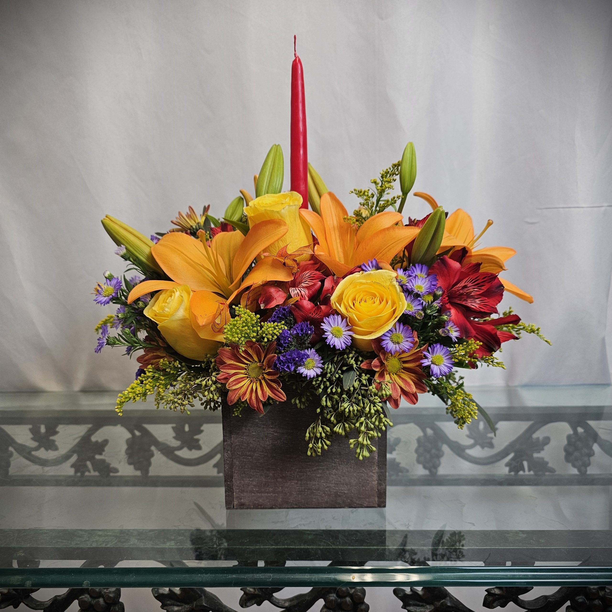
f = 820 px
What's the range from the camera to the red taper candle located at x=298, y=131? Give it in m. Its depth is about 0.670 m.
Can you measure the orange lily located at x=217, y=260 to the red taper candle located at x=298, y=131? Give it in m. About 0.131 m, straight-line.
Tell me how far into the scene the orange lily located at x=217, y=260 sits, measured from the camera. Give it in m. About 0.633 m.
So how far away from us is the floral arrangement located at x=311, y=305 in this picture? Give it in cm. About 60.2 cm from the camera.
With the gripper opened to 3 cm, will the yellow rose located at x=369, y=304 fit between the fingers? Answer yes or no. No
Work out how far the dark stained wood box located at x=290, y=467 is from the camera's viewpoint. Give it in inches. Close to 26.0 in.
